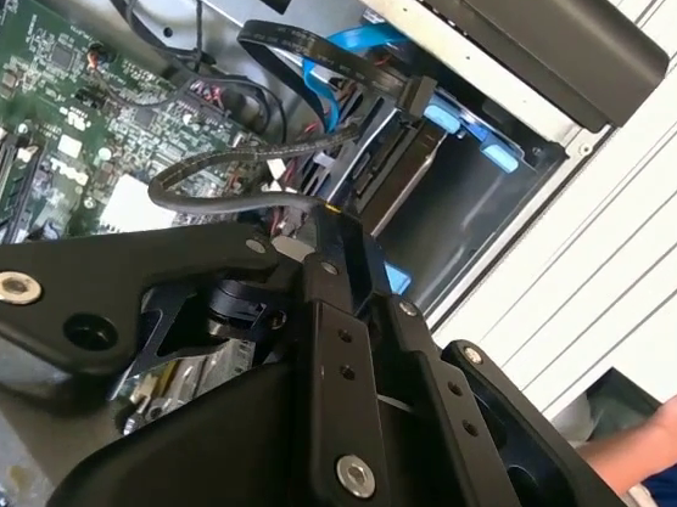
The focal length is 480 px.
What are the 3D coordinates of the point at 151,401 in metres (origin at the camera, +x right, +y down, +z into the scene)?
(-0.157, 0.125, 0.396)

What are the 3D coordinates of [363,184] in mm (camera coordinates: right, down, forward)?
(11, -31, 216)

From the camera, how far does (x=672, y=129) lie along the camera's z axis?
1.167ft

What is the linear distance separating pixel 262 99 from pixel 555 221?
0.811 feet

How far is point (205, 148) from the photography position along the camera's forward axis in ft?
1.10

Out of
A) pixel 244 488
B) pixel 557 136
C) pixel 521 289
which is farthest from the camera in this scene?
pixel 521 289

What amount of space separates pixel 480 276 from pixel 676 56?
24.3cm

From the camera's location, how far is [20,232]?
35.3 cm

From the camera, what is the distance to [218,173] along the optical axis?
34.5 cm

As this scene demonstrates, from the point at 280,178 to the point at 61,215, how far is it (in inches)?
7.19

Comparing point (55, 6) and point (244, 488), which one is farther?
point (55, 6)

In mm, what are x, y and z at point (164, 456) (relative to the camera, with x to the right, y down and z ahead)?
(-23, 27, 63)

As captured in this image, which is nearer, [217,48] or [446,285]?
[446,285]

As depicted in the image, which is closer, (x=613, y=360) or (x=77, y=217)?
(x=77, y=217)

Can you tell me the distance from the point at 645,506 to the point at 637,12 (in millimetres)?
565

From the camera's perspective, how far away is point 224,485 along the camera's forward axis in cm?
6.4

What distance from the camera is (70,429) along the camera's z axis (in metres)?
0.07

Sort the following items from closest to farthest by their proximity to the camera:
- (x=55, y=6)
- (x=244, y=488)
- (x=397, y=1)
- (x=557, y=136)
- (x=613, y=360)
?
1. (x=244, y=488)
2. (x=397, y=1)
3. (x=557, y=136)
4. (x=55, y=6)
5. (x=613, y=360)

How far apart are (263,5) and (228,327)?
0.589ft

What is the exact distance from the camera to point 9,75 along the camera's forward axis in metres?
0.31

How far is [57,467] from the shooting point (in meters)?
0.06

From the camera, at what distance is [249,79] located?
0.32 meters
